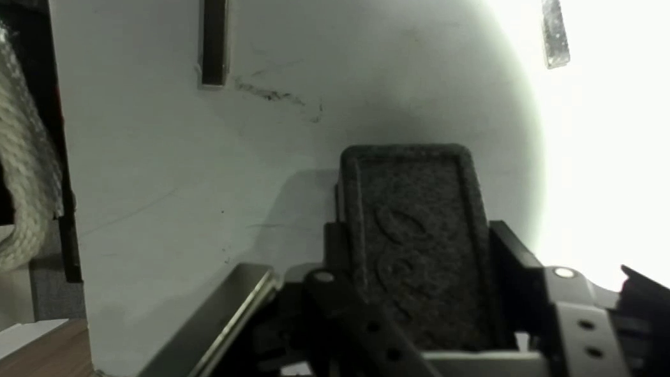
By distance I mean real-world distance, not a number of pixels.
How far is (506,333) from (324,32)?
0.464 feet

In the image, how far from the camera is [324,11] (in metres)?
0.205

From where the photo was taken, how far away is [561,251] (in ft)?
0.666

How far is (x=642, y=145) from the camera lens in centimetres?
19.8

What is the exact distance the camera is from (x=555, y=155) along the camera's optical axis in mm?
201

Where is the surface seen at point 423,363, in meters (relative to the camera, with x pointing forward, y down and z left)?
(0.084, 0.032, -0.016)

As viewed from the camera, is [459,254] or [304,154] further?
[304,154]

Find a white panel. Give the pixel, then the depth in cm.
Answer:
(146, 146), 21.6 cm

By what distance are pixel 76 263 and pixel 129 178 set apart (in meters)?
0.053

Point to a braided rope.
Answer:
(14, 133)

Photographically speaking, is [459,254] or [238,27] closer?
[459,254]

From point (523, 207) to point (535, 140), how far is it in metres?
0.029

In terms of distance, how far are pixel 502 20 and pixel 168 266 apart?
7.30 inches

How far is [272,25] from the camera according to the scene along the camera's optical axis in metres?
0.208

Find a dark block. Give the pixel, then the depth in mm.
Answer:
(413, 232), 156 mm

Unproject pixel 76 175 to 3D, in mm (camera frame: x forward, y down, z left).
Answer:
(220, -6, 121)

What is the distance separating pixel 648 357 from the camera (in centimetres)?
11.4

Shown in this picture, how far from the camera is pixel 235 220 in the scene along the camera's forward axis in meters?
0.215

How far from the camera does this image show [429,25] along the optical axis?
7.96 inches
